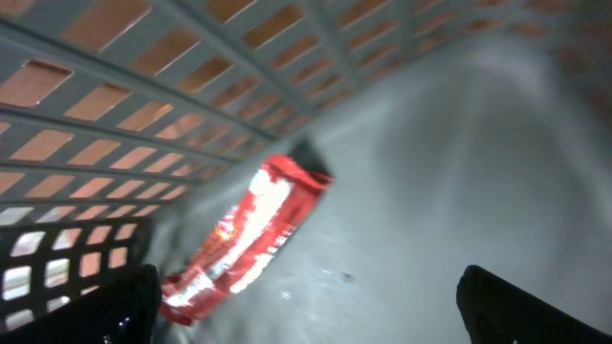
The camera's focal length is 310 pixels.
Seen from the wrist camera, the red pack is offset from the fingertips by 0.050 meters left.
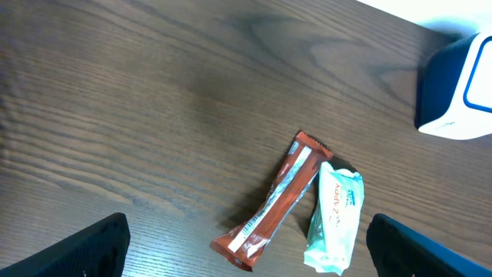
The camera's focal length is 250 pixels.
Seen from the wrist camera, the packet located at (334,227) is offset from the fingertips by 0.092 meters right.
